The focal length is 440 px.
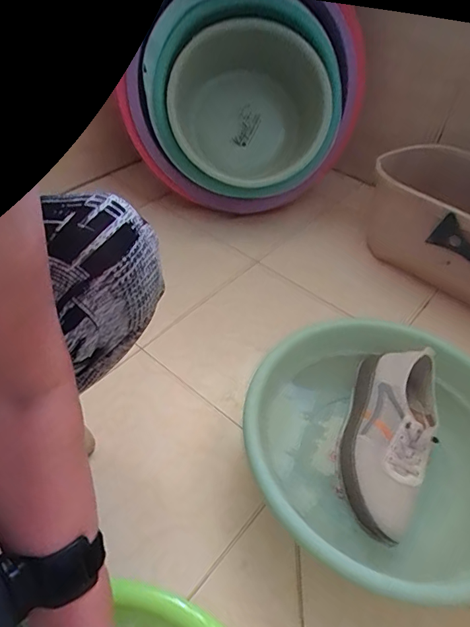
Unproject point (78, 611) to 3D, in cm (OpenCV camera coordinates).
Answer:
(-10.7, 20.4, 30.4)

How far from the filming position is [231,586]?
0.49 metres

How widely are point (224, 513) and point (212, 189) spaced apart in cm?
59.4

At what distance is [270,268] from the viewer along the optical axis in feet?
2.87

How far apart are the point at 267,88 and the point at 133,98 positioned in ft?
0.94

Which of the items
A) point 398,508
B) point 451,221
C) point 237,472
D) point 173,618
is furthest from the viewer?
point 451,221

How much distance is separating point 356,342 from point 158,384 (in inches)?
12.06

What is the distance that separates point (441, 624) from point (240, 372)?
1.259 ft

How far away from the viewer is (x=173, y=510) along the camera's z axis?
0.54 m

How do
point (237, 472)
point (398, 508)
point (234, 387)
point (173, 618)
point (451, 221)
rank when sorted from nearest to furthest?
1. point (173, 618)
2. point (398, 508)
3. point (237, 472)
4. point (234, 387)
5. point (451, 221)

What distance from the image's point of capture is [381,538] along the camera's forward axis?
47.5cm

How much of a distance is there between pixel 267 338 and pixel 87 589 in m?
0.47

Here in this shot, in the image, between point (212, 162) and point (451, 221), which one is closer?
point (451, 221)

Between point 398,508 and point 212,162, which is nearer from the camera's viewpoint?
point 398,508

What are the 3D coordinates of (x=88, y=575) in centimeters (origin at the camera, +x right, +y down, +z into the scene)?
(-10.2, 18.3, 31.1)

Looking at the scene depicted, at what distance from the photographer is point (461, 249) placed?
74.8cm

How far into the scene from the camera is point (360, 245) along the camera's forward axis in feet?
3.18

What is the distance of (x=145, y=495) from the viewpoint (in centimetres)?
54.6

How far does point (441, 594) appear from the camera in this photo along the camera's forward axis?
1.325 ft

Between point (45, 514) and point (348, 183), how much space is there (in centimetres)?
101.8

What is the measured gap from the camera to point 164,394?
66.1 centimetres

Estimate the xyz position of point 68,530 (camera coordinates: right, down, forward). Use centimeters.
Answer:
(-11.5, 15.0, 30.7)

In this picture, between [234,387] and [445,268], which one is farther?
[445,268]
